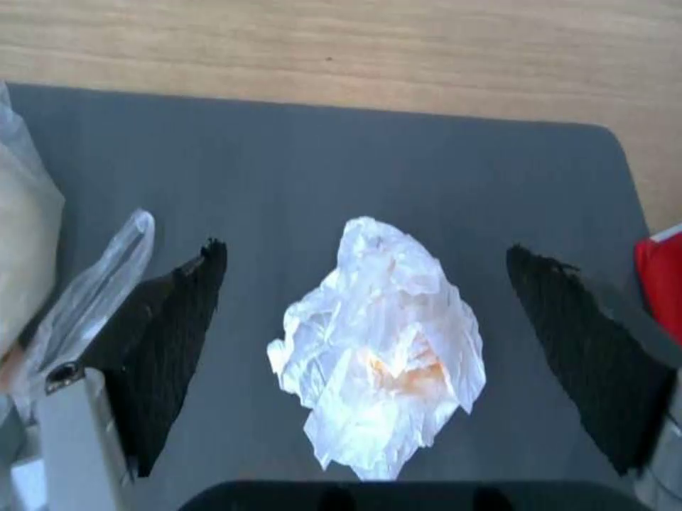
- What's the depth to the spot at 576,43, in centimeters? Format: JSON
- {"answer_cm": 25}
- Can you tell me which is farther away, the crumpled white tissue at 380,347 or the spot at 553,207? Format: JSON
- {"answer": "spot at 553,207"}
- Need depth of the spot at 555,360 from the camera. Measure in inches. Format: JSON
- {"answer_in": 4}
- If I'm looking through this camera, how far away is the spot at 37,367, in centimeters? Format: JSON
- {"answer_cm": 14}
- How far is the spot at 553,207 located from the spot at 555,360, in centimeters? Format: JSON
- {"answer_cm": 13}
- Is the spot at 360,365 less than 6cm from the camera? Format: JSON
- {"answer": false}
